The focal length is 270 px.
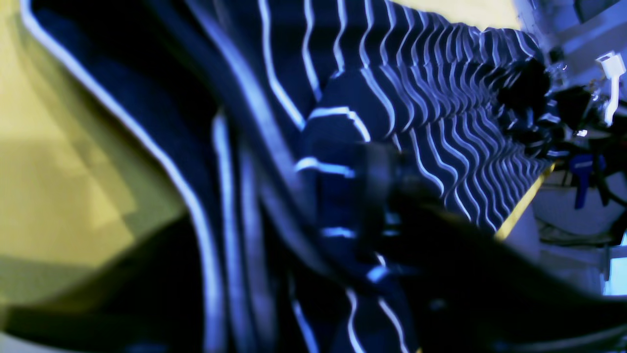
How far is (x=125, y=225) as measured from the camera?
8.0 centimetres

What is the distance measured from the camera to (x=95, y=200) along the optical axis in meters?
0.077

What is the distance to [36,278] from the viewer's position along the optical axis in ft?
0.221

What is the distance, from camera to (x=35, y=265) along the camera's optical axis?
6.8cm

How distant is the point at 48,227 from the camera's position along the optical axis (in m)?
0.070

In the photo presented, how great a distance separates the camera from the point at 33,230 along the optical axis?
0.223ft

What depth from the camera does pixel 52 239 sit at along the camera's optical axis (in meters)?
0.070

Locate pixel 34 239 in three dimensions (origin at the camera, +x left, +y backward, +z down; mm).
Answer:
(74, -68, 16)

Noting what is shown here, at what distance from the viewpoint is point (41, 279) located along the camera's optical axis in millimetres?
68

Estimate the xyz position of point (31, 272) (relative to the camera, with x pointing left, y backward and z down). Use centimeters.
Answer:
(7.4, -6.7, 2.4)

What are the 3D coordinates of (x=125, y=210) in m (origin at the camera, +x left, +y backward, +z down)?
(0.059, -0.081, 0.010)

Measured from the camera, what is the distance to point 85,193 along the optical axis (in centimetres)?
7.6
